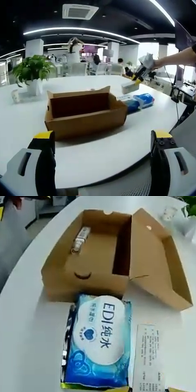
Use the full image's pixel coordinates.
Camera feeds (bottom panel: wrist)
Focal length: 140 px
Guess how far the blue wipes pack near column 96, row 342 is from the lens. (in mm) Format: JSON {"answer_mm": 185}
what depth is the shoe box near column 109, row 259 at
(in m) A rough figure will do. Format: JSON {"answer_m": 0.39}
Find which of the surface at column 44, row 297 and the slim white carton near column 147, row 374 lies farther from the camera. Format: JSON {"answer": "surface at column 44, row 297"}
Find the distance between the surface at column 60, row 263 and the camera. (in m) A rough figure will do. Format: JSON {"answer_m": 0.33}
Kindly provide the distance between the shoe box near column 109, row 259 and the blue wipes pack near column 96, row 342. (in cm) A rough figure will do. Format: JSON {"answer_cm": 26}
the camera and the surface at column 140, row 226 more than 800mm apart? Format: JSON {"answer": false}
